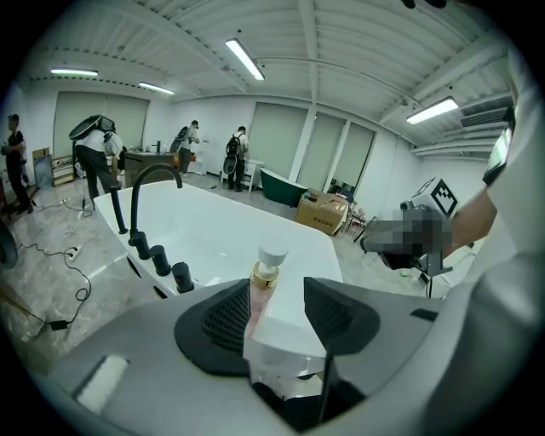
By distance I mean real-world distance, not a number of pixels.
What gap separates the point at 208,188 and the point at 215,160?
1.46 metres

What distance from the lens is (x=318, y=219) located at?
2.12 meters

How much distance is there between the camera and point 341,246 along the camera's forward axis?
197.5 centimetres

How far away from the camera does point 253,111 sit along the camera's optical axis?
2974 mm

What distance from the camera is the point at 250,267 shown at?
0.99m

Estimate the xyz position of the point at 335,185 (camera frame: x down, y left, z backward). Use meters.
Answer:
(-0.867, -1.703, -3.293)

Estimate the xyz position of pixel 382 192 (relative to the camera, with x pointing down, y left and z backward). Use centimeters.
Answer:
(-65.1, -287.1, -277.7)

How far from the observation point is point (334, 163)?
3080 mm

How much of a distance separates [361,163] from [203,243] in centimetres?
389.3

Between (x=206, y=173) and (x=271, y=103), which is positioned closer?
(x=271, y=103)

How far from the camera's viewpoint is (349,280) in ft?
4.27

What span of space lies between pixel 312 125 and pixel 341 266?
334.1 centimetres

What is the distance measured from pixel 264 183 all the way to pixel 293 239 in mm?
2397

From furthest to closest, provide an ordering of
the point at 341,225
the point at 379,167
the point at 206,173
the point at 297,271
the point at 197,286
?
the point at 206,173 > the point at 379,167 > the point at 341,225 > the point at 297,271 > the point at 197,286

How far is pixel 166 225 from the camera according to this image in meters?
0.96

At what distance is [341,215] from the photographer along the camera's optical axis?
1951mm

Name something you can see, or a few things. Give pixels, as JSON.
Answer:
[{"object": "bottle", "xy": [266, 278]}]

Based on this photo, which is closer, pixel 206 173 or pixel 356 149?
pixel 356 149
